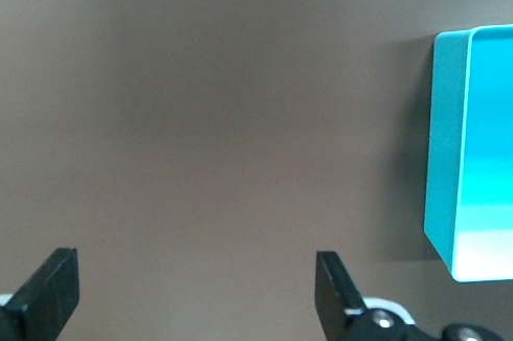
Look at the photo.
(1) What's the spacing between the jaw tips and the blue box at column 443, row 152? Use a full sentence.
Solution: Distance from the claw tips to the blue box at column 443, row 152 is estimated at 41.1 centimetres.
